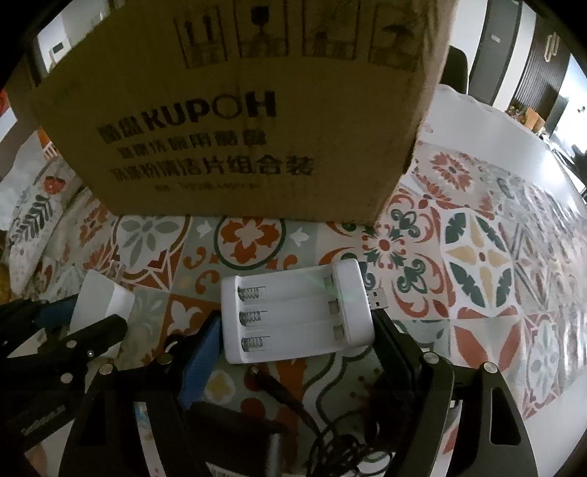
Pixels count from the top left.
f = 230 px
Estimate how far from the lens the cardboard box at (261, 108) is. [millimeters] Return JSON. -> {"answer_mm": 73}
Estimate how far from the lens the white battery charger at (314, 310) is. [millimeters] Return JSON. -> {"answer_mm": 107}
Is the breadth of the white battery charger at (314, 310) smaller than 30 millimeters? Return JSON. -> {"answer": false}
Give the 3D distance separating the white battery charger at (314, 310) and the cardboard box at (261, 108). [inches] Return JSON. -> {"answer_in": 3.7}
